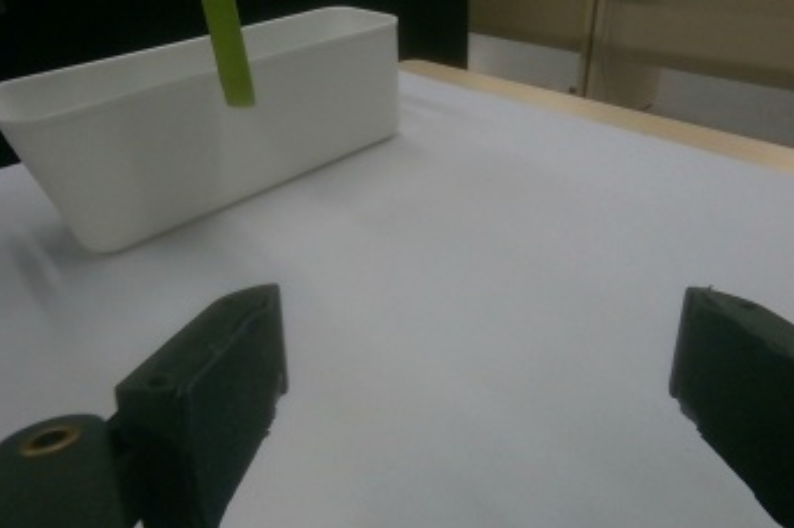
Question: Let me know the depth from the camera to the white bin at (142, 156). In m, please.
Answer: 0.309 m

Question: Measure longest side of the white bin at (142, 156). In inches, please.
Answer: 10.2 in

